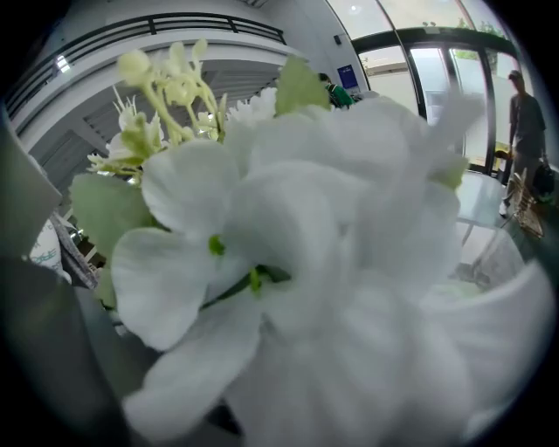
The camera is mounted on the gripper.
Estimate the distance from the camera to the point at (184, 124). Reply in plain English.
The point at (184, 124) sits 252 cm from the camera.
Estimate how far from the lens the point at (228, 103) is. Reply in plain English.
The camera is separated from the point at (228, 103) by 275 cm.
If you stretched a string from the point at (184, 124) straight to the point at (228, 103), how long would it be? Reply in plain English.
Straight-line distance, the point at (184, 124) to the point at (228, 103): 128 cm.
